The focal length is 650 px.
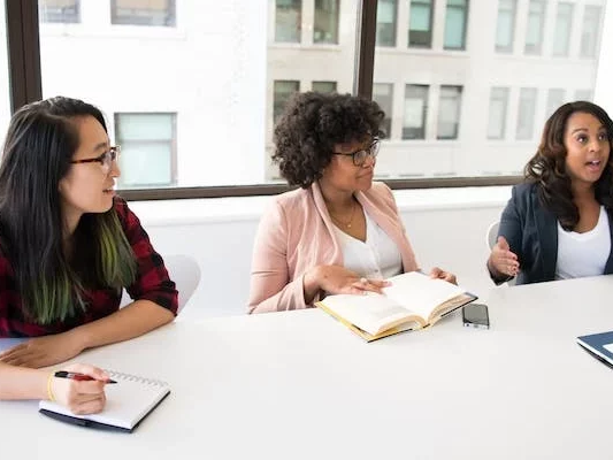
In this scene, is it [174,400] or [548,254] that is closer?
[174,400]

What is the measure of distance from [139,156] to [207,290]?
0.77 meters

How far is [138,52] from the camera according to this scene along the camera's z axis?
3076mm

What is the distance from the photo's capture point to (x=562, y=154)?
2186 mm

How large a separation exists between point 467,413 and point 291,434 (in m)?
0.34

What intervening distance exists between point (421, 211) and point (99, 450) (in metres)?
2.48

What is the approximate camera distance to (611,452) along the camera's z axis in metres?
1.12

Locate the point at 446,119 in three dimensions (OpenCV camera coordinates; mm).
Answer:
(864, -683, 3955)

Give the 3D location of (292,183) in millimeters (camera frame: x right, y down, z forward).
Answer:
(-43, -148, 2072)

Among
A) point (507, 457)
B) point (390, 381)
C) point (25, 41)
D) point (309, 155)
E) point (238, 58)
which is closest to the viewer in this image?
point (507, 457)

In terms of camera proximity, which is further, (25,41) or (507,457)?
(25,41)

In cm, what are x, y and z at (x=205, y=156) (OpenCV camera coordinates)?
(-51, -37, 335)

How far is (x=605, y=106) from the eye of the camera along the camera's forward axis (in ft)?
12.7

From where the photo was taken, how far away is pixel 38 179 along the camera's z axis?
141cm

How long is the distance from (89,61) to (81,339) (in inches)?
75.7

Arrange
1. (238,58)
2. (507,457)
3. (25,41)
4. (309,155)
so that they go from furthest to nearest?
(238,58)
(25,41)
(309,155)
(507,457)

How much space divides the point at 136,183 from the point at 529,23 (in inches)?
99.7

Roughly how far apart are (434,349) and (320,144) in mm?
780

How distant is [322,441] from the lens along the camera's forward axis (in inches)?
44.7

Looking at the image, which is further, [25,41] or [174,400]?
[25,41]

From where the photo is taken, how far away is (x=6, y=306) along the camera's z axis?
145 cm

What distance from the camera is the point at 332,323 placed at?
163cm

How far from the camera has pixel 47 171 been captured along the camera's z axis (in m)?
1.41
